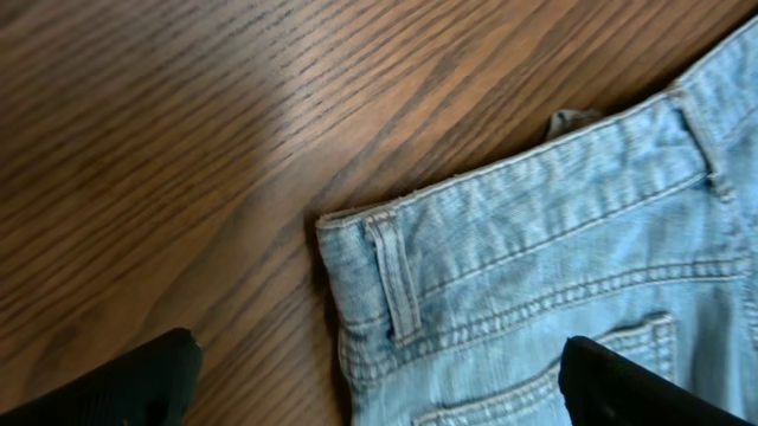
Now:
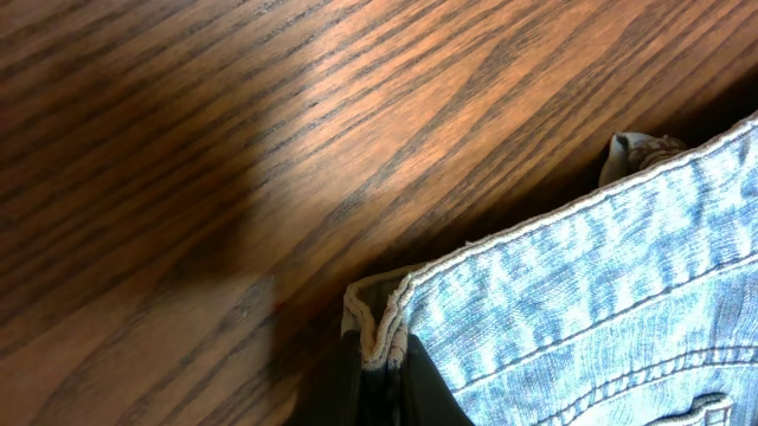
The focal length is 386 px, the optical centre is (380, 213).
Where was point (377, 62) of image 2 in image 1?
[359, 73]
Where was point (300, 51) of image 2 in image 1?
[309, 70]
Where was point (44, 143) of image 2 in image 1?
[162, 132]
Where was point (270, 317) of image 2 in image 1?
[297, 251]
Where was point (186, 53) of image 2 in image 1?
[241, 75]
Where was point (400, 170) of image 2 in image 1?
[381, 146]
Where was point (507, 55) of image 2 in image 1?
[451, 63]
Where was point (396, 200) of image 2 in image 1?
[380, 167]
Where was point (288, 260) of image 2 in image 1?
[307, 210]
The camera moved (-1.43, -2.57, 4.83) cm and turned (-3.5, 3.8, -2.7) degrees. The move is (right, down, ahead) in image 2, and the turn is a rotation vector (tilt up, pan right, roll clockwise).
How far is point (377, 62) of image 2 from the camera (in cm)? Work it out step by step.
Same point in image 1: (359, 73)
Lens distortion: small
Without the rotation = (359, 73) rotated by (3.5, -3.8, 2.7) degrees = (340, 43)
Parallax in x = 340 - 377 = -37 px
Pixels from centre = 340 - 380 = -40 px
Depth = (focal length × move right - pixels from centre × move ahead) / parallax = (386 × (-1.43) - (-40) × 4.83) / (-37) = (-551.98 - (-193.2)) / (-37) = -358.78 / (-37) = 9.7 cm
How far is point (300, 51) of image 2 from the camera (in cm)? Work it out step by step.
Same point in image 1: (309, 70)
Lens distortion: small
Without the rotation = (309, 70) rotated by (3.5, -3.8, 2.7) degrees = (288, 36)
Parallax in y = 36 - 51 = -15 px
Pixels from centre = 36 - 213 = -177 px
Depth = (focal length × move down - pixels from centre × move ahead) / parallax = (386 × (-2.57) - (-177) × 4.83) / (-15) = (-992.02 - (-854.91)) / (-15) = -137.11 / (-15) = 9.1 cm
